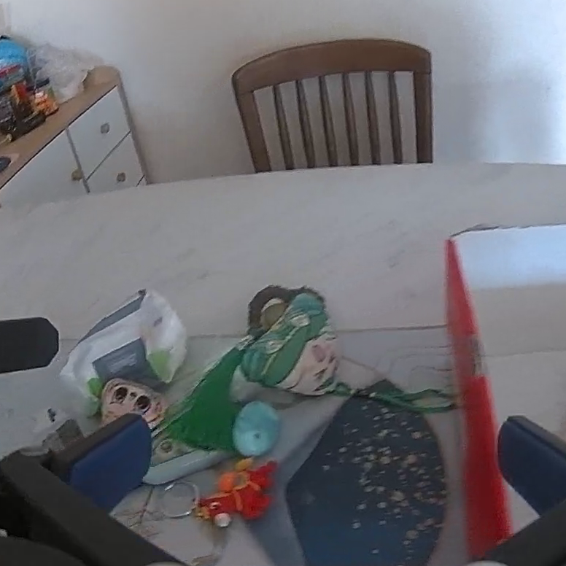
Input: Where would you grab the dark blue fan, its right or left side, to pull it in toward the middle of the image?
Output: left
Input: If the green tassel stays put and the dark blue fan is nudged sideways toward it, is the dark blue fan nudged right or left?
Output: left
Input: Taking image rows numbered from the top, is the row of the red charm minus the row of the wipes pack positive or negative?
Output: positive
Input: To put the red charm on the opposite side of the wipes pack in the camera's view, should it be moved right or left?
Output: left
